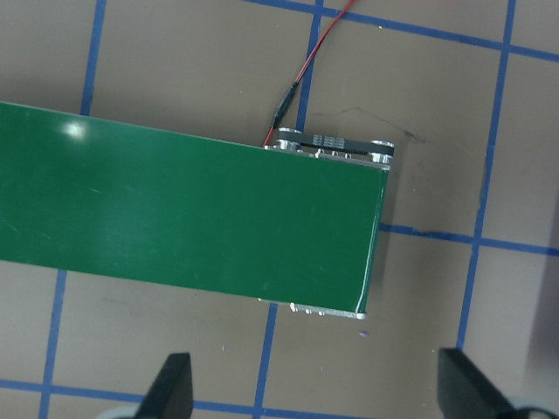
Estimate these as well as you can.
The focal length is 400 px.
Need depth of the spot at pixel 238,353 from the camera.
485 mm
Does the spot at pixel 418,121 lie farther from the camera than the spot at pixel 457,388?
yes
Can you tell how far the spot at pixel 261,269 is from the camera?
409 mm
What depth does the camera see the spot at pixel 486,216 at?
504 mm
What's the depth of the spot at pixel 164,173 in this frame?
399 mm
For this image, determine the depth of the spot at pixel 107,257.
395 mm
The spot at pixel 261,269 is how far from the spot at pixel 418,121?
262 mm
